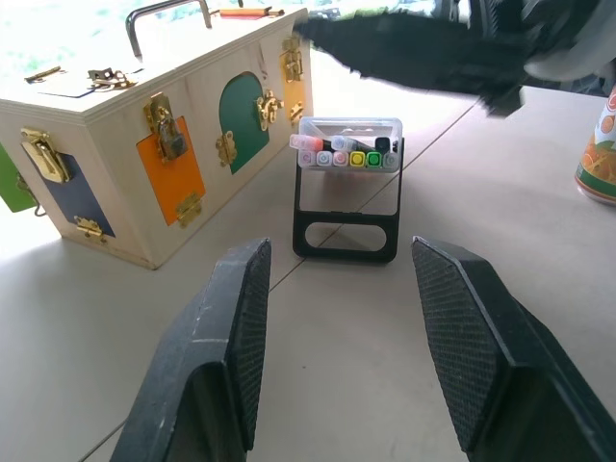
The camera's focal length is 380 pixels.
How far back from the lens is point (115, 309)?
about 26.2 cm
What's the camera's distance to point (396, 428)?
about 19.0 cm
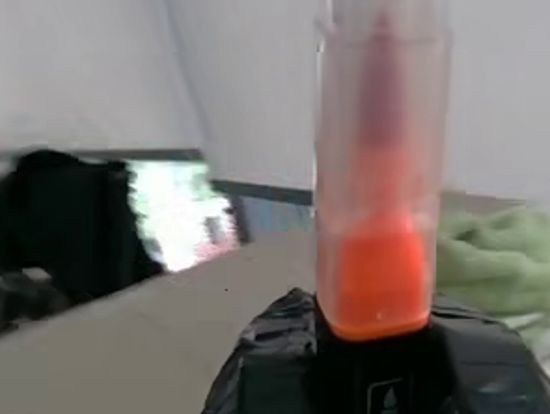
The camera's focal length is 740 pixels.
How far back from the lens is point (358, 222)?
about 7.0 cm
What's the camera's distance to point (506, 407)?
about 6.6 cm
